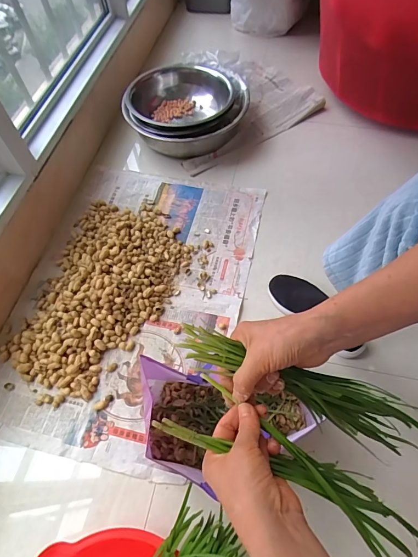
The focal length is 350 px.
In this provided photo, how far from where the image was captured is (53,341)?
780 mm

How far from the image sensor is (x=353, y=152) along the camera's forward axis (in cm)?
108.9

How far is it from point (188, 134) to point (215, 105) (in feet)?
0.57

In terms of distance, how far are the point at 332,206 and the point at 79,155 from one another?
2.493 ft

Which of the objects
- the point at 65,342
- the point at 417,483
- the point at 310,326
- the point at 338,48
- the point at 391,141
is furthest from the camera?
the point at 391,141

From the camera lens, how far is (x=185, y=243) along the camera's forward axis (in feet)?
3.04

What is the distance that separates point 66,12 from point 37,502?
1303 millimetres

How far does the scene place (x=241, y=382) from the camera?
326 millimetres

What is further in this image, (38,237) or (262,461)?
(38,237)

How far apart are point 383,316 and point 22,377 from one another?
0.75 meters

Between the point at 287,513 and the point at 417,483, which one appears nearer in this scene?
the point at 287,513

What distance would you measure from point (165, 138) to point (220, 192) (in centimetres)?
21.5

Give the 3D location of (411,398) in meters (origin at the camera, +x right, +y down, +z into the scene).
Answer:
(0.421, 0.247, 0.717)

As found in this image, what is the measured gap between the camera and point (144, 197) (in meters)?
1.01

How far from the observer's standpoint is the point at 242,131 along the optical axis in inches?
43.85

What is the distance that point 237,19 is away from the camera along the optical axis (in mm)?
1413

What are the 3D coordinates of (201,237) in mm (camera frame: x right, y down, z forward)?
(-20, -110, 932)

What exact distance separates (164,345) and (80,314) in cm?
20.4

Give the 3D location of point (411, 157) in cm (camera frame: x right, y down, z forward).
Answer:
(64.8, -38.8, 108.6)

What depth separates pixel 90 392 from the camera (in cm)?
74.7

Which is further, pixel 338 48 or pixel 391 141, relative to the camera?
pixel 391 141

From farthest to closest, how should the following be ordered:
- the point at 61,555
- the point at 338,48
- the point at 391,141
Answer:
1. the point at 391,141
2. the point at 338,48
3. the point at 61,555

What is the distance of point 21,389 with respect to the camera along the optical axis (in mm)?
770
